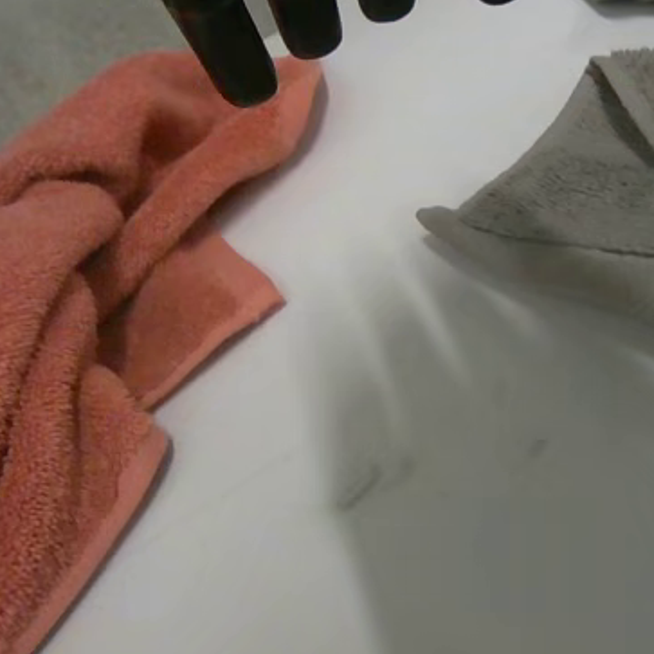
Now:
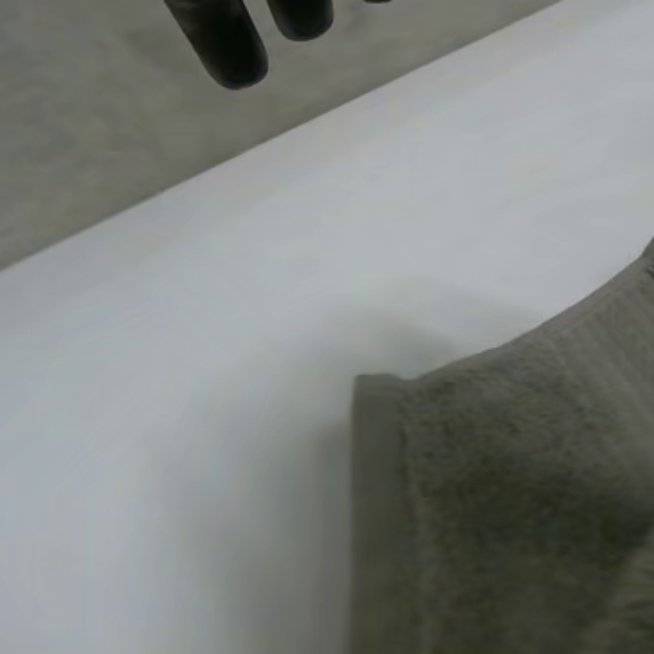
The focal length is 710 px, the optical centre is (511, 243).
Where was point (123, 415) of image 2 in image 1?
[510, 43]
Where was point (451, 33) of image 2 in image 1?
out of view
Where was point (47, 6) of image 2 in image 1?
out of view
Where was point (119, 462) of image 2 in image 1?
[518, 63]
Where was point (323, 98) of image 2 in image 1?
out of view
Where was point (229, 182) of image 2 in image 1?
out of view
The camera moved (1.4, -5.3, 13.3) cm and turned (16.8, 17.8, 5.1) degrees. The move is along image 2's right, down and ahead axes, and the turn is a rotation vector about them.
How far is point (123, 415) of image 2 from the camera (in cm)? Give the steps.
Same point in image 1: (510, 43)
Lens distortion: small
With the camera's turn undone = (510, 43) rotated by (-16.8, -17.8, -5.1) degrees = (276, 264)
Disparity in x = 276 − 123 = 153 px
Pixels from centre = 276 − 511 = -235 px
Depth = (focal length × move right − pixels from centre × move ahead) ÷ disparity = (710 × 1.4 − (-235) × 13.3) ÷ 153 = (994 − (-3125.5)) ÷ 153 = 4119.5 ÷ 153 = 26.9 cm
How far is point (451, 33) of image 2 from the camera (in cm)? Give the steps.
Same point in image 1: out of view, so can't triangulate
Depth ≈ 74.9 cm
